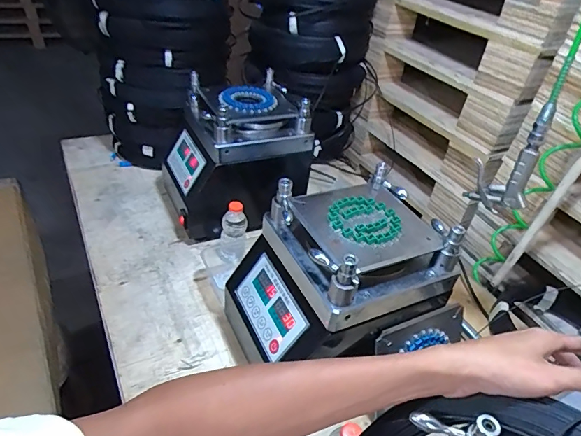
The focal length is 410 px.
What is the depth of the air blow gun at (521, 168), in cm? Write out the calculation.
Opposite edges: (546, 102), (503, 209)
Real size: about 17.1 cm
Size in the image = sqrt((546 - 503)^2 + (209 - 102)^2) = 115 px
Distance = focal length * real size / size in the image = 410 * 17.1 / 115 = 61.0 cm
